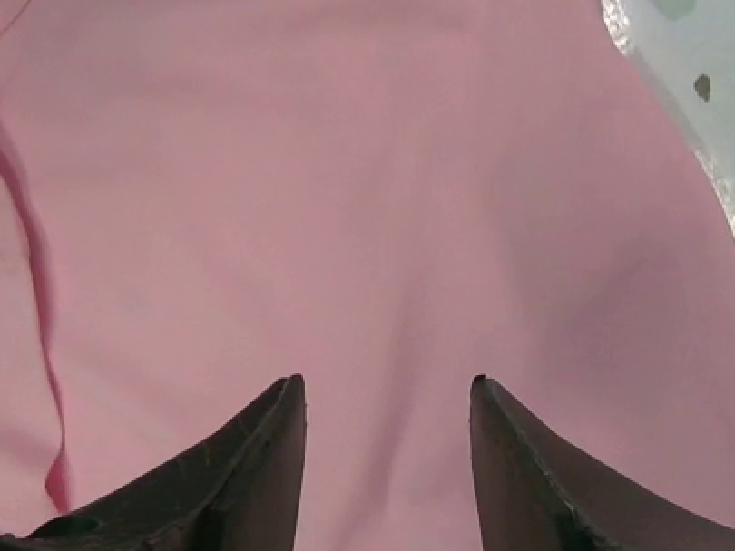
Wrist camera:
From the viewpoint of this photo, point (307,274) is 27.5cm away.
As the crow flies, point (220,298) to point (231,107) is 7.5cm.
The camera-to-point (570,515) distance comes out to 7.6cm.
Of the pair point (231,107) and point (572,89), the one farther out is point (231,107).
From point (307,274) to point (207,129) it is 7.2cm.
